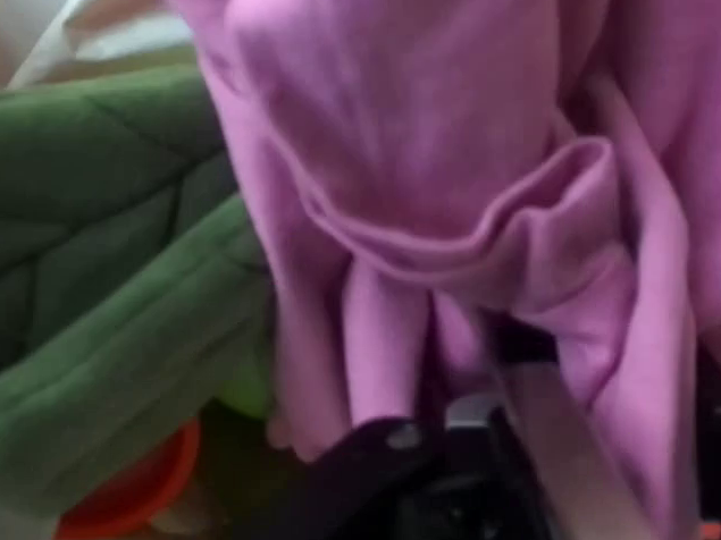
The depth of the spot at (682, 407) is 11.8cm.
Of the spot at (421, 271) and the spot at (123, 150), the camera is closer to the spot at (421, 271).
The camera is separated from the pink stitched cloth @ (405, 58) by 11.4cm.
Measured in 3D, the distance from the spot at (421, 271) to the spot at (123, 150) is 6.5cm.
